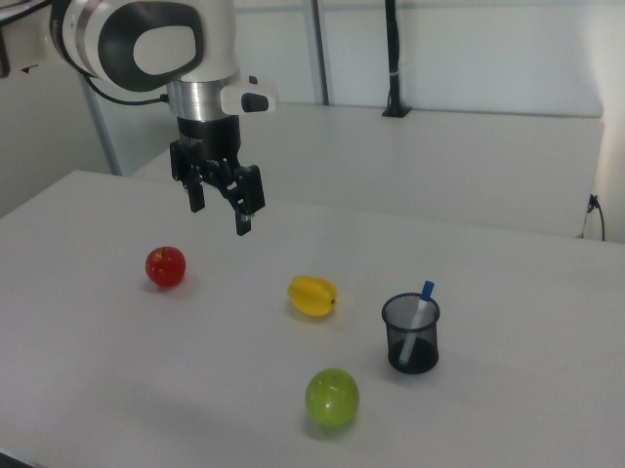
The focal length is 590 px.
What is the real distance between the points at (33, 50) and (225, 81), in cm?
20.2
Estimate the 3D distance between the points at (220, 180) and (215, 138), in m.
0.063
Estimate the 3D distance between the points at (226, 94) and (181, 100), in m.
0.053
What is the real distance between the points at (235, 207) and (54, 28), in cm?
28.8
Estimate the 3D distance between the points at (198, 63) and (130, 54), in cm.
9.3
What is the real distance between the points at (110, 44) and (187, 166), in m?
0.276
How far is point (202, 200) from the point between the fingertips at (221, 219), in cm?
4.6
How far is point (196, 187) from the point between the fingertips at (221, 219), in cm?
5.7
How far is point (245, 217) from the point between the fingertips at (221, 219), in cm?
6.4
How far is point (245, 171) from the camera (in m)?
0.731
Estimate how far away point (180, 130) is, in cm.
72.5
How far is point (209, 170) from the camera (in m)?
0.754
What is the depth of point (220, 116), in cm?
69.5
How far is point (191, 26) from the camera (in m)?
0.604
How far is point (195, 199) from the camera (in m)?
0.835
